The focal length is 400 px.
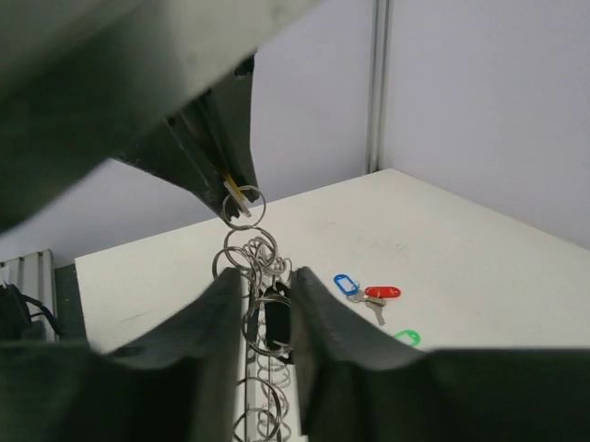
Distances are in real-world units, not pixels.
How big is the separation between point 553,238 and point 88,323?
0.712 meters

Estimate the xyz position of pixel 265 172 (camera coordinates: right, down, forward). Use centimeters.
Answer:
(-6.4, -10.0, 81.9)

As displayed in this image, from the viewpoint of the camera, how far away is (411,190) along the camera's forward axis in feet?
2.735

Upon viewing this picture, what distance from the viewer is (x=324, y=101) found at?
2.689 feet

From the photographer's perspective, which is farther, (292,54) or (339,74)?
(339,74)

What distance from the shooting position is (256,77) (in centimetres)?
73.3

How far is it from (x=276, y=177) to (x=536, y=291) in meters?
0.499

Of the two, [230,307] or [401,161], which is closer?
[230,307]

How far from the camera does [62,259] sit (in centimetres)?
69.3

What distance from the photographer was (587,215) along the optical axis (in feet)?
2.016

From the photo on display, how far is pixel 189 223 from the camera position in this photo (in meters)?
0.789

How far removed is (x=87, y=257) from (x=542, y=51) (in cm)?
77.7

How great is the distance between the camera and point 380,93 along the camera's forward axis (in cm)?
86.7

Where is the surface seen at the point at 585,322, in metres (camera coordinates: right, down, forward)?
(0.345, 0.121, 0.492)

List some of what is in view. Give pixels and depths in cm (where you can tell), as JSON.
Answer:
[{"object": "black tag", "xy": [277, 322]}, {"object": "keyring", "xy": [261, 395]}, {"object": "loose keys", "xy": [367, 293], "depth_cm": 54.0}]

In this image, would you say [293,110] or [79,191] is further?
[293,110]

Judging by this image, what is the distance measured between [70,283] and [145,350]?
625 mm

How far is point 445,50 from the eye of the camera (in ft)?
2.380
